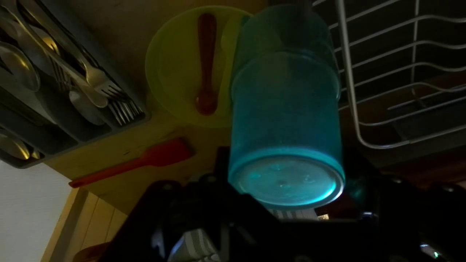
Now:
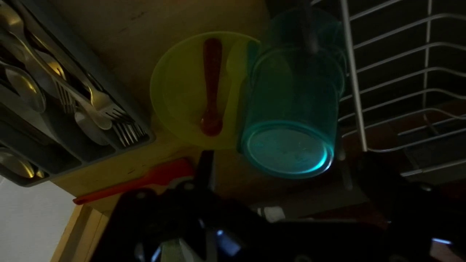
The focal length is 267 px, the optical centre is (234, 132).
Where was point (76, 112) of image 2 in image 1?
[71, 91]
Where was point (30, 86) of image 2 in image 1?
[23, 63]
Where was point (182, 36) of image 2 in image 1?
[177, 12]
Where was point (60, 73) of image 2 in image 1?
[54, 49]
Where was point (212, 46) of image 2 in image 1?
[207, 21]
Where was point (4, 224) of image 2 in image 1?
out of view
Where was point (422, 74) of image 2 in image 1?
[411, 48]
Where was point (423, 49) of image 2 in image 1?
[412, 22]
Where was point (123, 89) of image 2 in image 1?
[118, 66]
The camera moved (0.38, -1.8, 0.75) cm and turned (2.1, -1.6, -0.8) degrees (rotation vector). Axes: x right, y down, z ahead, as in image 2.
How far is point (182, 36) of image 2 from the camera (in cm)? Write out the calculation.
In image 1: (177, 12)
Lens distortion: small
Without the rotation = (177, 12) rotated by (-2.1, 1.6, 0.8) degrees = (187, 23)
Parallax in y = 23 - 36 = -13 px
Pixels from centre = 23 - 132 = -109 px
Depth = (focal length · move down - pixels from centre · move ahead) / parallax = (267 · (-1.8) - (-109) · 0.75) / (-13) = (-480.6 - (-81.75)) / (-13) = -398.85 / (-13) = 30.7 cm
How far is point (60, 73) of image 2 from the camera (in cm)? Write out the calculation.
In image 1: (54, 49)
Lens distortion: small
Without the rotation = (54, 49) rotated by (-2.1, 1.6, 0.8) degrees = (68, 59)
Parallax in y = 59 - 73 = -14 px
Pixels from centre = 59 - 132 = -73 px
Depth = (focal length · move down - pixels from centre · move ahead) / parallax = (267 · (-1.8) - (-73) · 0.75) / (-14) = (-480.6 - (-54.75)) / (-14) = -425.85 / (-14) = 30.4 cm
